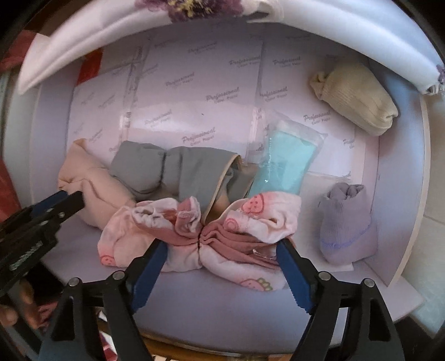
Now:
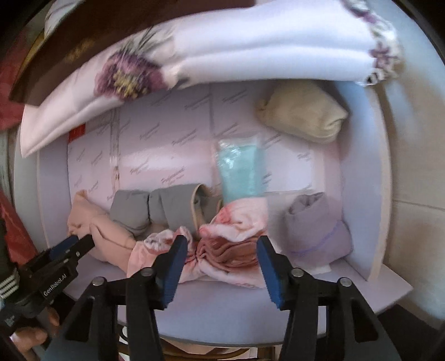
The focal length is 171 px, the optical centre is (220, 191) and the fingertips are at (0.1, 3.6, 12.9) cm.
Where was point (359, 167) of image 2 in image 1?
[399, 168]
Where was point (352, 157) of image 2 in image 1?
[392, 157]
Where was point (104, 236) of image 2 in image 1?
[99, 195]
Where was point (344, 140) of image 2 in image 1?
[386, 137]
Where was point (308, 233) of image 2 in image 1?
[342, 226]
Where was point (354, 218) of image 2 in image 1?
[384, 220]
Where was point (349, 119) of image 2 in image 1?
[397, 118]
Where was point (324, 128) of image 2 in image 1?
[383, 119]
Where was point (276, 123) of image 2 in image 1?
[334, 99]
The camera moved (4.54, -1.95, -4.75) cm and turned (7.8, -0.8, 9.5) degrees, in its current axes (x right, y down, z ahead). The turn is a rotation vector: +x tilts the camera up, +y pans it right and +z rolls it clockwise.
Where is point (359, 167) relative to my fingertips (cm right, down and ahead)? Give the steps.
Match in image 1: (399, 168)
Lens distortion: too large to triangulate
Depth ≈ 18.9 cm
Right of the camera ≈ 20.6 cm
Down from the camera ≈ -3.5 cm
From the fingertips = (right, down, depth) - fingertips = (20.6, -3.5, 18.9) - (0.1, 3.6, 12.9) = (20.5, -7.1, 6.0) cm
Between the fingers? no
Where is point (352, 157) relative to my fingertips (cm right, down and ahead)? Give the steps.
Match in image 1: (392, 157)
Lens distortion: too large to triangulate
Depth ≈ 20.4 cm
Right of the camera ≈ 20.5 cm
Down from the camera ≈ -5.3 cm
From the fingertips = (right, down, depth) - fingertips = (20.5, -5.3, 20.4) - (0.1, 3.6, 12.9) = (20.4, -8.9, 7.5) cm
Between the fingers? no
